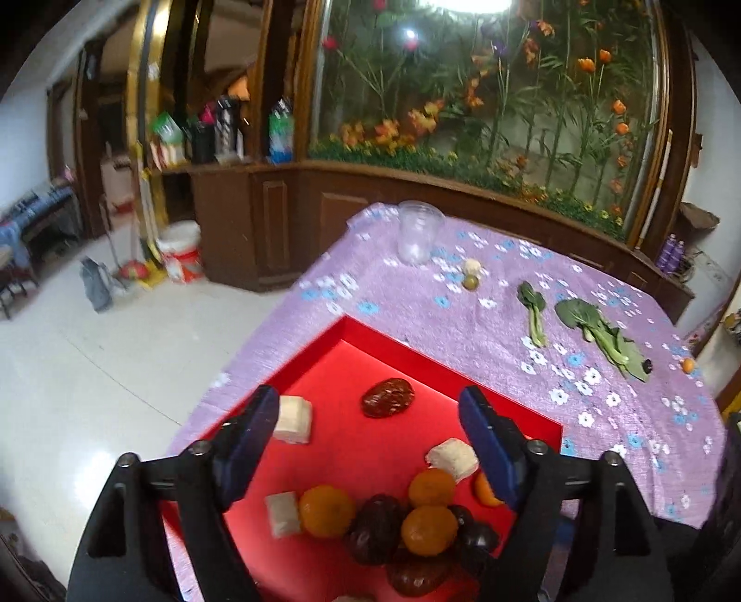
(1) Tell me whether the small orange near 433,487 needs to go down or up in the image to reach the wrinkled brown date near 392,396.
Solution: up
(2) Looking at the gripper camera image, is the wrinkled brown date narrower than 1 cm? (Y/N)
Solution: N
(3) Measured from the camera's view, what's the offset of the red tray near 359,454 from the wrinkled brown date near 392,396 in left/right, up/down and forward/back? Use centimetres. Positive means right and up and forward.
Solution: -2.6, -4.1, -2.3
